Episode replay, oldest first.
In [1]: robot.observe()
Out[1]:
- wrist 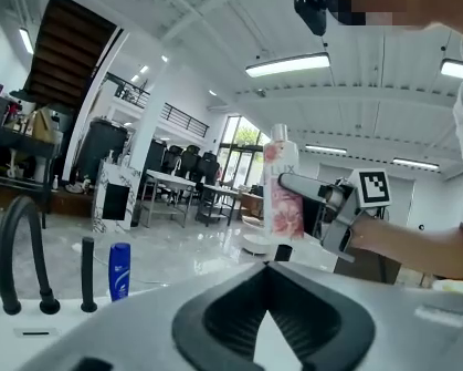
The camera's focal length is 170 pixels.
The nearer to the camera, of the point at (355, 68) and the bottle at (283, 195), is the bottle at (283, 195).
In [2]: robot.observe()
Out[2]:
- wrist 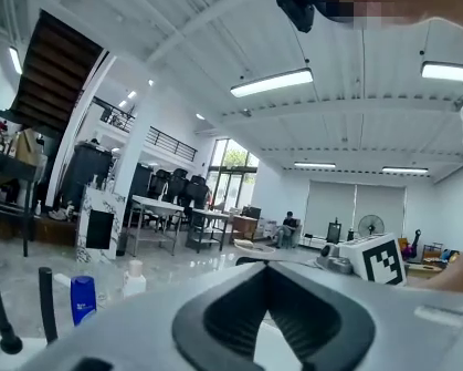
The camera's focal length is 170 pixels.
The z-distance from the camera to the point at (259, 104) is 2.93 m.
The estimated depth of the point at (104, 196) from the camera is 1.69 m.
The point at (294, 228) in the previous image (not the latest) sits 0.26 m from the camera.
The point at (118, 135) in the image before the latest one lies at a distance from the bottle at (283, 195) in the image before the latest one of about 2.79 m.
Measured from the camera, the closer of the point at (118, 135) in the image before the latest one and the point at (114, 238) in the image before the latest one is the point at (114, 238) in the image before the latest one.
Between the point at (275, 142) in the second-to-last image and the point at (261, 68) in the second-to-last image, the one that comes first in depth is the point at (275, 142) in the second-to-last image.
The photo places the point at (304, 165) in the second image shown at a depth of 4.33 m.
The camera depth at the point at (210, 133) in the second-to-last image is 6.07 m.
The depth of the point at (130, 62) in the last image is 2.08 m.
